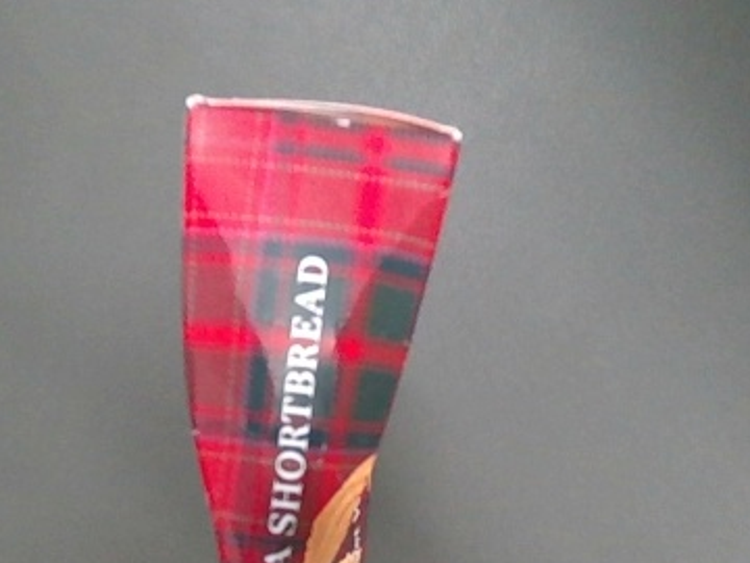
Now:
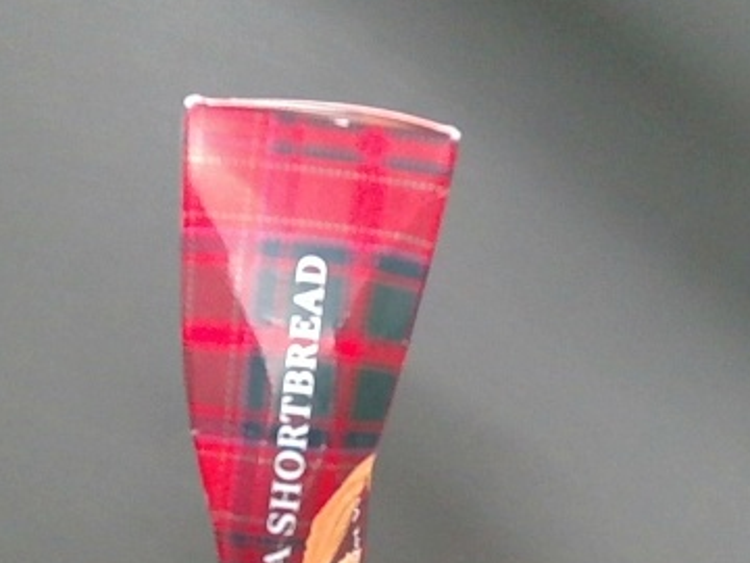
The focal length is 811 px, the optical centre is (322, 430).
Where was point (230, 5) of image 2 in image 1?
[583, 88]
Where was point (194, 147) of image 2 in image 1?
moved
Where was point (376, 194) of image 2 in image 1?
moved
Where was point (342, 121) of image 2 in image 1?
moved
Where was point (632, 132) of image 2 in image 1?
out of view
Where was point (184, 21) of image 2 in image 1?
[521, 95]
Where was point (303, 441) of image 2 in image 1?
moved
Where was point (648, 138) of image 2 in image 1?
out of view
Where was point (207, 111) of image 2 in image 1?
moved
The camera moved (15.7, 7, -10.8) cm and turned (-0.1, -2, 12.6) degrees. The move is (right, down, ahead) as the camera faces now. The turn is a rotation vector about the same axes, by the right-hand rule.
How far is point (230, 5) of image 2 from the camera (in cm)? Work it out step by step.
Same point in image 1: (583, 88)
Lens distortion: small
Corrected for the turn = (583, 88) rotated by (0.1, 2, -12.6) degrees = (532, 30)
Shift in x = 532 - 230 = 302 px
Pixels from centre = 532 - 322 = 210 px
Depth = (focal length * move right - pixels from centre * move ahead) / shift = (811 * 15.7 - 210 * (-10.8)) / 302 = (12732.7 - (-2268)) / 302 = 15000.7 / 302 = 49.7 cm
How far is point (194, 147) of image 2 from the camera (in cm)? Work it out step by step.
Same point in image 1: it moved, so can't triangulate
Depth by eye: about 11.7 cm
